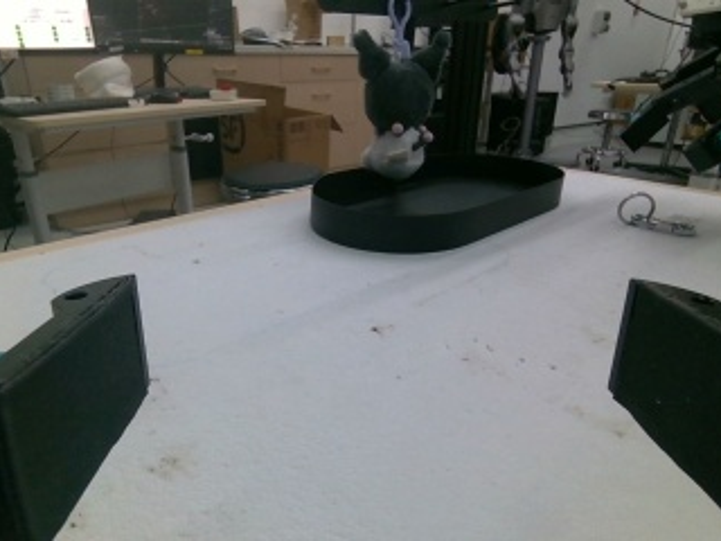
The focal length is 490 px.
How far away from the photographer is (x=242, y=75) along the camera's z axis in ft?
7.76

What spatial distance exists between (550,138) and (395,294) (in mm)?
4421

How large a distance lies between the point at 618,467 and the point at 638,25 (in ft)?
16.18

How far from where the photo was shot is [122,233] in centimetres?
39.6

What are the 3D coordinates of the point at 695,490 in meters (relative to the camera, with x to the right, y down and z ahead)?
(0.114, 0.075, 0.174)

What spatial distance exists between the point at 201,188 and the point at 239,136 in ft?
1.03

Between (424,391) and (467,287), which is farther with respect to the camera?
(467,287)

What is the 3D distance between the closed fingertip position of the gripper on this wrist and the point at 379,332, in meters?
0.15

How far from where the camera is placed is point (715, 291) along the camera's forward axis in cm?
32.6

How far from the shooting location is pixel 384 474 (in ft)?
0.57

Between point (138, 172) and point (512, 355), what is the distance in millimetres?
1902

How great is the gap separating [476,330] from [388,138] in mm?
273

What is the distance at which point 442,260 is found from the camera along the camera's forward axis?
35.9 cm

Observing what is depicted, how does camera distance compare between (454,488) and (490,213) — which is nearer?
(454,488)

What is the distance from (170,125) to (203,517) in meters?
1.94

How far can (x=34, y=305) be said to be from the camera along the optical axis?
0.908 ft

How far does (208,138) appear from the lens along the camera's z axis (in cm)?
221.2

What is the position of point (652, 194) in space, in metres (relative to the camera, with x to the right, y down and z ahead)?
(0.320, -0.083, 0.557)

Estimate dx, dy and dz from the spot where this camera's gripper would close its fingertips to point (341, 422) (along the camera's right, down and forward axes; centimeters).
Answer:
(-1.1, 5.5, 8.3)

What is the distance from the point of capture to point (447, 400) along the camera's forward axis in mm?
212

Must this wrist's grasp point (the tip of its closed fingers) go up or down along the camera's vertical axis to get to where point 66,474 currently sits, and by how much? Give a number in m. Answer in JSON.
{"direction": "down", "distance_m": 0.022}

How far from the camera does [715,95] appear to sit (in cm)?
42.3

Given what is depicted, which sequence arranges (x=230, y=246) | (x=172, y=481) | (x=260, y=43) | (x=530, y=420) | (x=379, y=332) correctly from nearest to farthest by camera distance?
1. (x=172, y=481)
2. (x=530, y=420)
3. (x=379, y=332)
4. (x=230, y=246)
5. (x=260, y=43)

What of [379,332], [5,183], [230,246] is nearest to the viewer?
[379,332]

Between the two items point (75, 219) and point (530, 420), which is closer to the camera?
point (530, 420)

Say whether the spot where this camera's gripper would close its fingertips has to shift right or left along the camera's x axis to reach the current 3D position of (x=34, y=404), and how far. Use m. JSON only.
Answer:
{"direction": "left", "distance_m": 0.043}

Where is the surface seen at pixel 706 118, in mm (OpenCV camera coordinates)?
(293, -129, 432)
